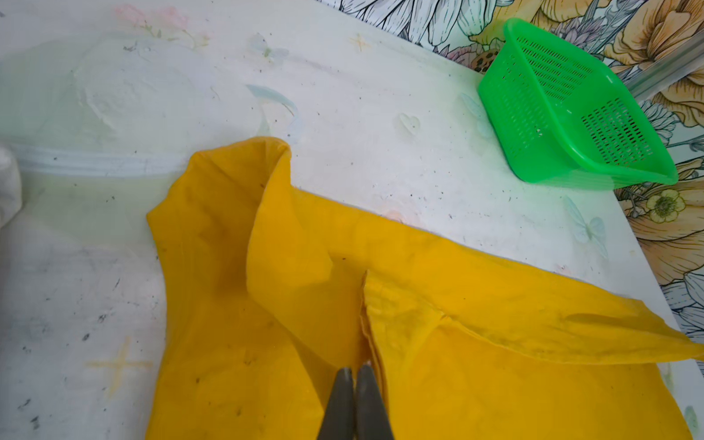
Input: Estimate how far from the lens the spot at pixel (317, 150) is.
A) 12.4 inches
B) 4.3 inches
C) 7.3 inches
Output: A) 12.4 inches
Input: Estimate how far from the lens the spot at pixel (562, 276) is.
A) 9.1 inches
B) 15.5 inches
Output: B) 15.5 inches
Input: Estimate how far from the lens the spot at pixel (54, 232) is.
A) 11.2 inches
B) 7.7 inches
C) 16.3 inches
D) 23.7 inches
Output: B) 7.7 inches
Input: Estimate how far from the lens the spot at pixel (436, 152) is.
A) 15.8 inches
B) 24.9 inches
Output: A) 15.8 inches
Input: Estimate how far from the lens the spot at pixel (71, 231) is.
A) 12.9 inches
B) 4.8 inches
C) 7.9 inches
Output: C) 7.9 inches
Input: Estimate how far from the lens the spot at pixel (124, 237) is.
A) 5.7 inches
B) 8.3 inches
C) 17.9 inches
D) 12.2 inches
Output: B) 8.3 inches
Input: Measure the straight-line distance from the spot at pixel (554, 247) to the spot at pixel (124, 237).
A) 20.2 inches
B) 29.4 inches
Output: A) 20.2 inches
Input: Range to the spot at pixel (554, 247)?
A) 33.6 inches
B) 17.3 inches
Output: B) 17.3 inches
